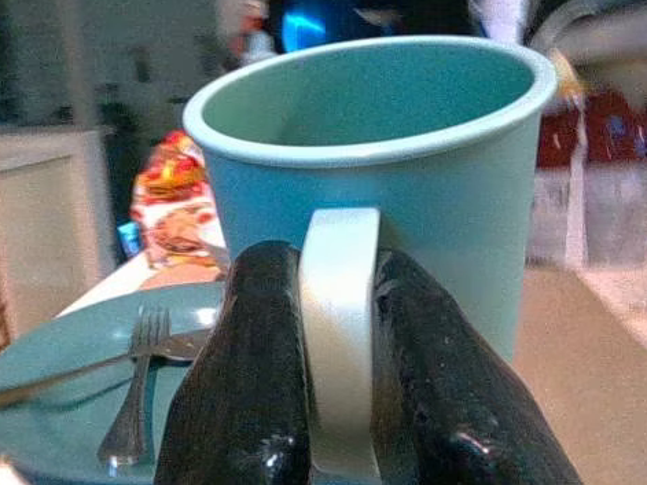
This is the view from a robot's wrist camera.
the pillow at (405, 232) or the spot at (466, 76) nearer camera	Pillow not found
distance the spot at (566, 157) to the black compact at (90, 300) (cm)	No black compact in view
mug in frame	Y
